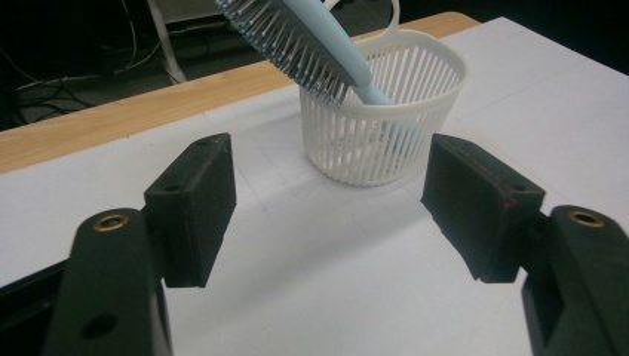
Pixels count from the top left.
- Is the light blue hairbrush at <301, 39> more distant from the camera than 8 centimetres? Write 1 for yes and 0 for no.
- 1
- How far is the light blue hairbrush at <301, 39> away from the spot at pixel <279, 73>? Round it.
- approx. 28 centimetres
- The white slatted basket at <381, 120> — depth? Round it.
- approx. 22 centimetres
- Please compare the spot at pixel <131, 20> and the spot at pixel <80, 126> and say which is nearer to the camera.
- the spot at pixel <80, 126>
